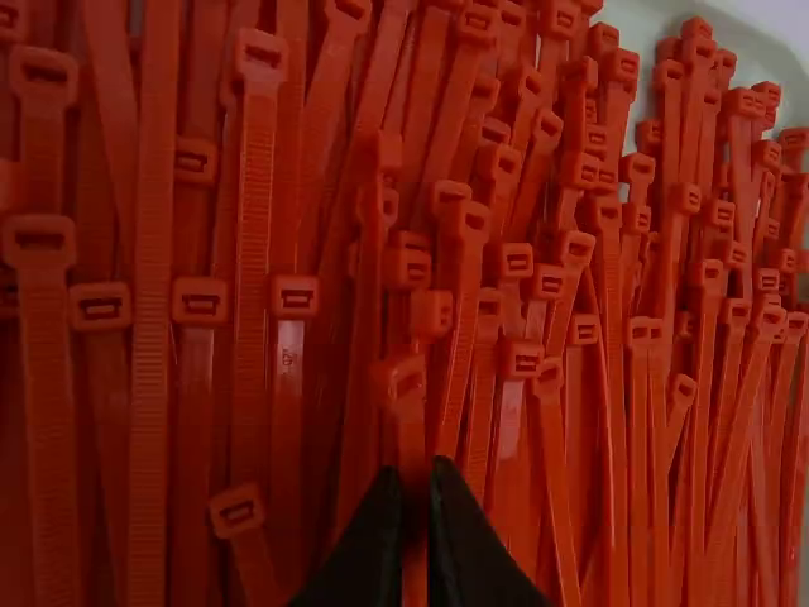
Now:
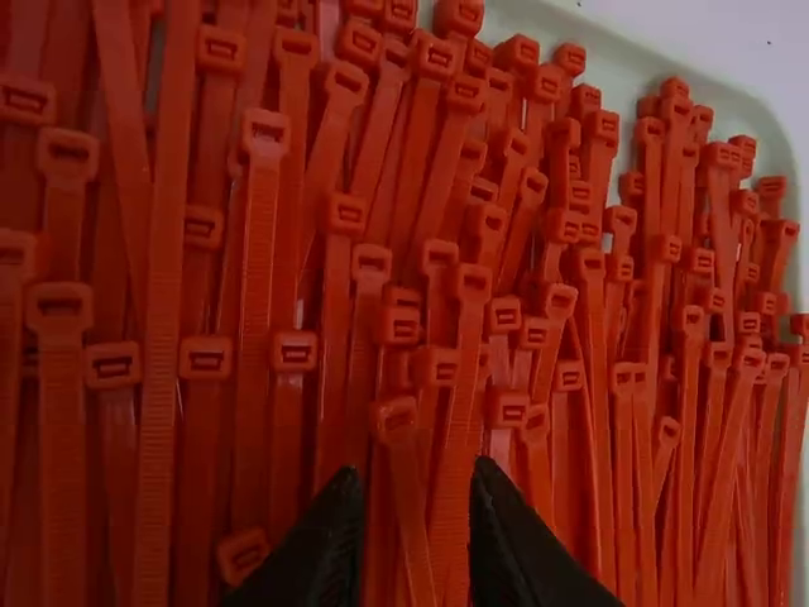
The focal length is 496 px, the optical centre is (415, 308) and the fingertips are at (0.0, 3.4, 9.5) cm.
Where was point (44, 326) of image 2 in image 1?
[24, 262]
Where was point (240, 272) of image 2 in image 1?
[236, 209]
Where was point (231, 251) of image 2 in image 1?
[226, 186]
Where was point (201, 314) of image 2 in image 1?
[195, 253]
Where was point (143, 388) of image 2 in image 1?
[134, 333]
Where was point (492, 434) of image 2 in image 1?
[504, 386]
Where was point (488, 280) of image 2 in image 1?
[486, 220]
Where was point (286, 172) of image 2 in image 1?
[284, 102]
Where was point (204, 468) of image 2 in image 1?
[200, 418]
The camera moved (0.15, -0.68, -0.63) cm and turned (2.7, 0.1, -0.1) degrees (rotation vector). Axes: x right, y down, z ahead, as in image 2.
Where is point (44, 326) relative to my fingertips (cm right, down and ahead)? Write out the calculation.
Match in image 1: (24, 262)
Lens distortion: small
Without the rotation = (24, 262) rotated by (-2.7, -0.1, 0.1) degrees = (24, 285)
Disparity in y = 285 − 326 = -41 px
Pixels from centre = 285 − 308 = -23 px
Depth = (focal length × move down − pixels from centre × move ahead) / disparity = (496 × (-0.68) − (-23) × (-0.63)) / (-41) = (-337.28 − 14.49) / (-41) = -351.77 / (-41) = 8.6 cm
Right of the camera = (x − centre x) × depth / focal length = (44 − 415) × 8.6 / 496 = -6.4 cm
Down from the camera = (y − centre y) × depth / focal length = (326 − 308) × 8.6 / 496 = 0.3 cm
Offset = (right, down, depth) − fingertips = (-6.4, 0.3, 8.6) − (0.0, 3.4, 9.5) = (-6.4, -3.1, -0.9) cm
Would the fingertips close on that exact spot? no
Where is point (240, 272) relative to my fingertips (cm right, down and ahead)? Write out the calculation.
Match in image 1: (236, 209)
Lens distortion: small
Without the rotation = (236, 209) rotated by (-2.7, -0.1, 0.1) degrees = (237, 233)
Disparity in y = 233 − 272 = -39 px
Pixels from centre = 233 − 308 = -75 px
Depth = (focal length × move down − pixels from centre × move ahead) / disparity = (496 × (-0.68) − (-75) × (-0.63)) / (-39) = (-337.28 − 47.25) / (-39) = -384.53 / (-39) = 9.9 cm
Right of the camera = (x − centre x) × depth / focal length = (240 − 415) × 9.9 / 496 = -3.5 cm
Down from the camera = (y − centre y) × depth / focal length = (272 − 308) × 9.9 / 496 = -0.7 cm
Offset = (right, down, depth) − fingertips = (-3.5, -0.7, 9.9) − (0.0, 3.4, 9.5) = (-3.5, -4.1, 0.4) cm
Would the fingertips close on that exact spot? no
